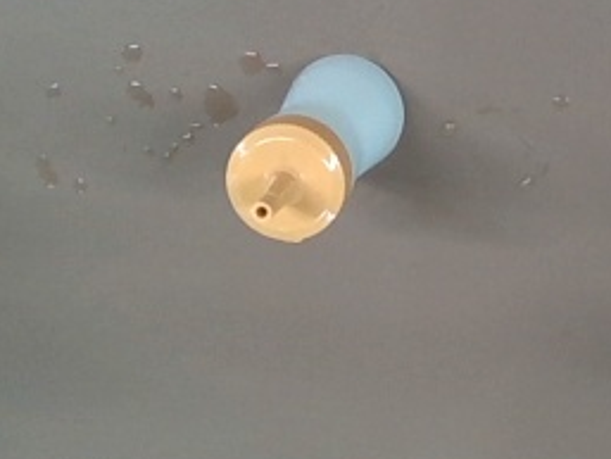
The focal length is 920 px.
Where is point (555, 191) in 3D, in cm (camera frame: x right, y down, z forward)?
(15.2, -2.3, 54.5)

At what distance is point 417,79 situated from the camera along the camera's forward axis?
0.54 m

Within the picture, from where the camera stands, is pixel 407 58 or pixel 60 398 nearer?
pixel 407 58

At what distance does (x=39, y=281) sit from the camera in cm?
63.3

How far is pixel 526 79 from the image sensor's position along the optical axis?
528 millimetres

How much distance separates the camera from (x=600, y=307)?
563mm

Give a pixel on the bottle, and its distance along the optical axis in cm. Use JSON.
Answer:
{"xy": [305, 151], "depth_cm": 40.1}

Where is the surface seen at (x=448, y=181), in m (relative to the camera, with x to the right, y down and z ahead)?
(0.088, -0.029, 0.557)

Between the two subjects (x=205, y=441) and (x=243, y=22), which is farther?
(x=205, y=441)

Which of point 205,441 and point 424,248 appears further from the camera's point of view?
point 205,441

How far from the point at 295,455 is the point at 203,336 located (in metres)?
0.10

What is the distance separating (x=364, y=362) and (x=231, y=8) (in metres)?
0.24

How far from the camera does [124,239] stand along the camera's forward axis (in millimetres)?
611

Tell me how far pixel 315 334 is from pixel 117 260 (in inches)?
5.32

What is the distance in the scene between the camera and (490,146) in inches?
21.45

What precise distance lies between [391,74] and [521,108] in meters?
0.08

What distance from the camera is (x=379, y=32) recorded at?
1.762 ft

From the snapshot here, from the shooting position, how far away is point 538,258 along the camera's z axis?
56.1cm
